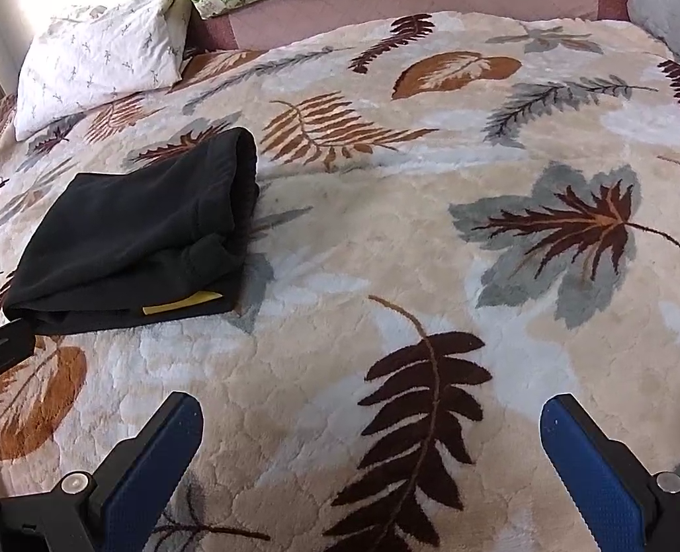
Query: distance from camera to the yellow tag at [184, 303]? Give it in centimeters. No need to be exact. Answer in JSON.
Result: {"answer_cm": 23}
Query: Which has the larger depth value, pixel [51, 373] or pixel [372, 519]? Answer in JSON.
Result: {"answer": "pixel [51, 373]"}
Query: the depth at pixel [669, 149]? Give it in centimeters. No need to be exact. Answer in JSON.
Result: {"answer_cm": 25}
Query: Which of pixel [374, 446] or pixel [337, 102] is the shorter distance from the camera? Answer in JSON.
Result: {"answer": "pixel [374, 446]"}
